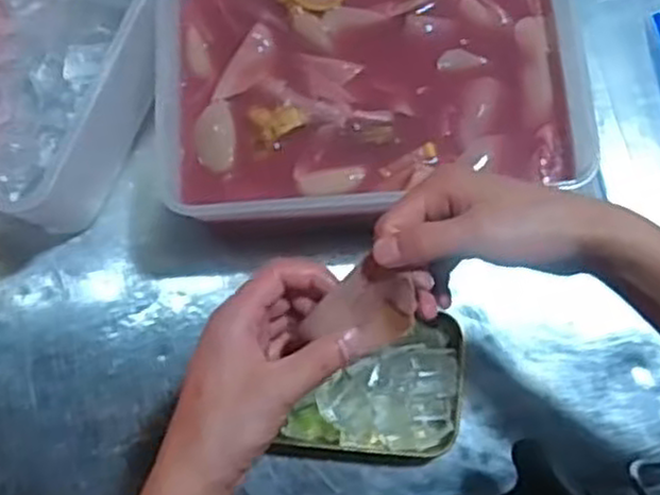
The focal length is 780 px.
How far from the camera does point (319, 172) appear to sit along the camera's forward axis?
0.584m

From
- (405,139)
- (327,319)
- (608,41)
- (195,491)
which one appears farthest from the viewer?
(608,41)

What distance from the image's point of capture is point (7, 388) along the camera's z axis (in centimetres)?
64.5

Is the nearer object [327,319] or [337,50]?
[327,319]

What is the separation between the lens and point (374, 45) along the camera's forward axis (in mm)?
599

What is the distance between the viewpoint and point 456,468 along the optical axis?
613 millimetres

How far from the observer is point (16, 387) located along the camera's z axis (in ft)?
2.116

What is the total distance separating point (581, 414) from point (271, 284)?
0.315m

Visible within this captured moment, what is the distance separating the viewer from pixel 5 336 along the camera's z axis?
0.657 meters

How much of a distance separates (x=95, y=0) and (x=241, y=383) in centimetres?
42.4

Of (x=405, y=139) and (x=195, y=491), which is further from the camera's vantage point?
(x=405, y=139)

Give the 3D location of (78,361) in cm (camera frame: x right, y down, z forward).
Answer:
(-19.6, 8.8, 64.8)

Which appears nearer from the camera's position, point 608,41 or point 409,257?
point 409,257

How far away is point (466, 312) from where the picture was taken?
0.641 meters

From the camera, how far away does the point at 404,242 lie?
40.9cm

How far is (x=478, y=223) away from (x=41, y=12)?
46.2 cm

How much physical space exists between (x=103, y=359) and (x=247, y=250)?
14.1 cm

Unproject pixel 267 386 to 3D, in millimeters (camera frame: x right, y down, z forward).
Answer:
(-31, 71, 418)

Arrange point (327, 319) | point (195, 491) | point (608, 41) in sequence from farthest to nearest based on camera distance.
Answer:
point (608, 41) → point (327, 319) → point (195, 491)

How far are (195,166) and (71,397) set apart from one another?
21.0 cm

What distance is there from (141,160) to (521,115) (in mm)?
313

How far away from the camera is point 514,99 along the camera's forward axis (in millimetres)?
587

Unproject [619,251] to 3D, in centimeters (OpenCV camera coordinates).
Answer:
(15.1, 0.2, 39.7)
